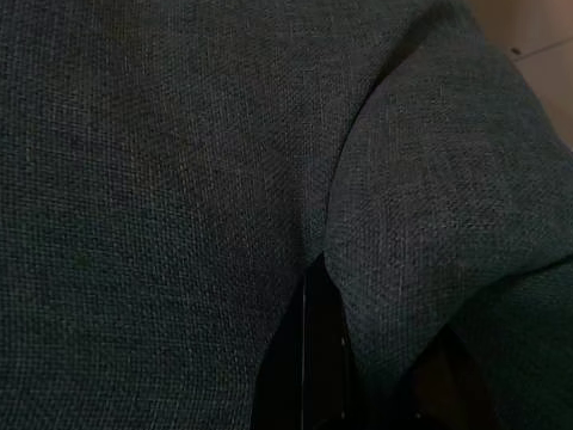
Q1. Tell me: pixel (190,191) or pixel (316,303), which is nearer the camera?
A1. pixel (316,303)

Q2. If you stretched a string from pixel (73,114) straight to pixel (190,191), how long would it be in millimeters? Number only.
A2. 26

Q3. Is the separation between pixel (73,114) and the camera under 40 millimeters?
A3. No.

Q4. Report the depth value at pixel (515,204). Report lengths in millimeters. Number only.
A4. 79

